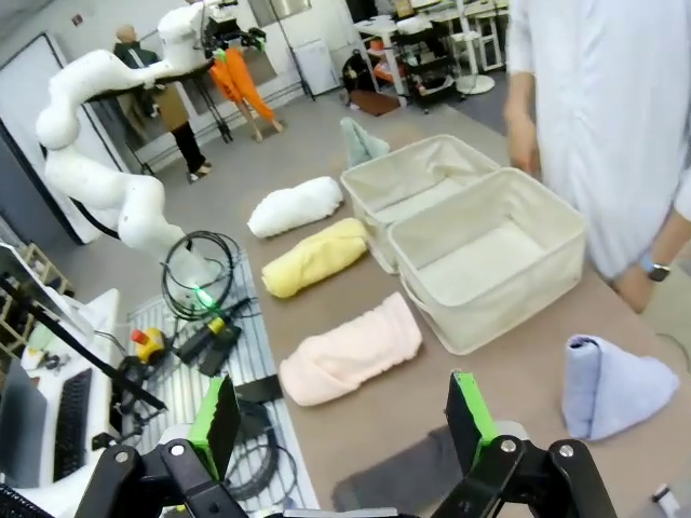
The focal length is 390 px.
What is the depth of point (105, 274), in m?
3.02
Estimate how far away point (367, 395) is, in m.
0.61
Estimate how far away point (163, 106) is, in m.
2.99
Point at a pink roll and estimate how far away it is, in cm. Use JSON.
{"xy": [351, 351], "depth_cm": 59.9}
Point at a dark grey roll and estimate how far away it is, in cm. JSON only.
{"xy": [405, 476], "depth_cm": 44.3}
